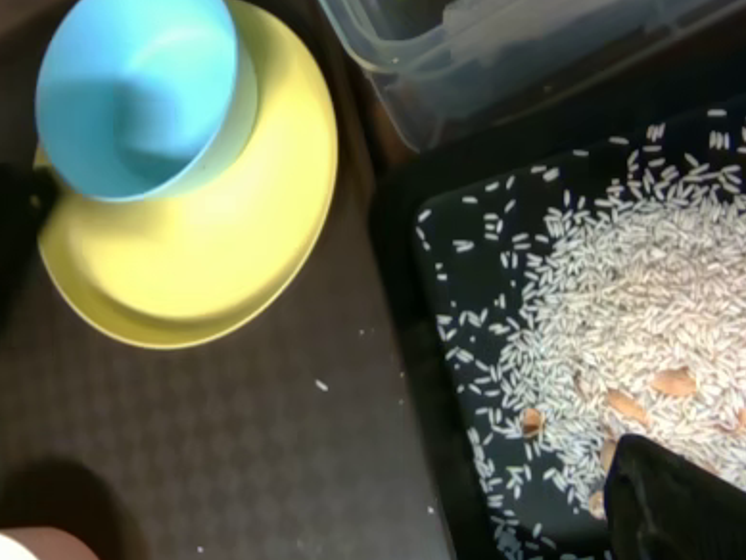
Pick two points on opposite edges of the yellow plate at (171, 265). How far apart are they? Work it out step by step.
Real size ≈ 17.6 cm
Edges: (100, 329), (317, 69)
Size in the image = √((317 - 100)² + (329 - 69)²) = 339 px
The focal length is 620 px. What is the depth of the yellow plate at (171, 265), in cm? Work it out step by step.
Distance from the camera = focal length × real size / size in the image = 620 × 17.6 / 339 = 32.2 cm
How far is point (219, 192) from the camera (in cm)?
32.5
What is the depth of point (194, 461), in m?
0.32
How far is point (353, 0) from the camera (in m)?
0.21
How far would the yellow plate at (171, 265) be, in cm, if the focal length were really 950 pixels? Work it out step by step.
Distance from the camera = focal length × real size / size in the image = 950 × 17.6 / 339 = 49.3 cm
